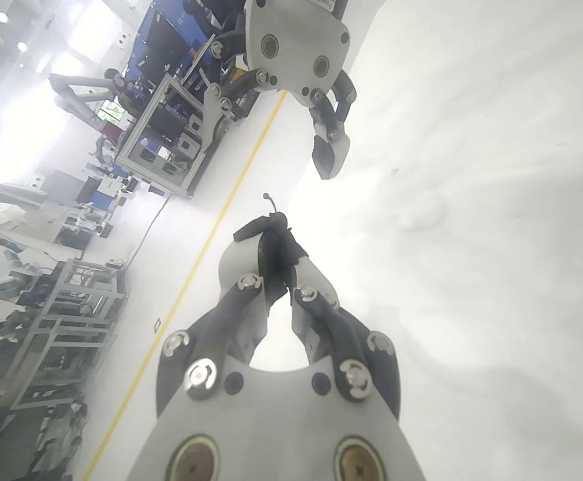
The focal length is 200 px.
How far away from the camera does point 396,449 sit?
5.0 cm

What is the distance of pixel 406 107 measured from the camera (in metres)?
0.325

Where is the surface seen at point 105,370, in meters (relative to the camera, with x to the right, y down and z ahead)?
(-2.222, 1.679, 2.588)

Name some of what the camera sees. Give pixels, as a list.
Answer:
- thin black zip tie (275, 212)

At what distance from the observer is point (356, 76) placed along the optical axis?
0.437 metres

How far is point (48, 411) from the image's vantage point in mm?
2699

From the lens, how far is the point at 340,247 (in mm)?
307

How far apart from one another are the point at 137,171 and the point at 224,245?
67.86 inches

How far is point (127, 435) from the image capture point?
1704 millimetres

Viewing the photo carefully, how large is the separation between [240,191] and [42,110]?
5.293 meters

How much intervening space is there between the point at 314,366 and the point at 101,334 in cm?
413.4

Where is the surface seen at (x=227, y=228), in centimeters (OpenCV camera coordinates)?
(-52.2, -10.3, 198.0)

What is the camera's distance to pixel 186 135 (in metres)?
2.806

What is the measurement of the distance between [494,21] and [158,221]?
425.3cm

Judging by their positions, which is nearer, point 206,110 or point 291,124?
point 206,110

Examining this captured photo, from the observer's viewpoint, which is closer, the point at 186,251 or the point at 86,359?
the point at 186,251

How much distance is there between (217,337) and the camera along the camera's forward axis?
0.072m

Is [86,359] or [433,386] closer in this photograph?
[433,386]
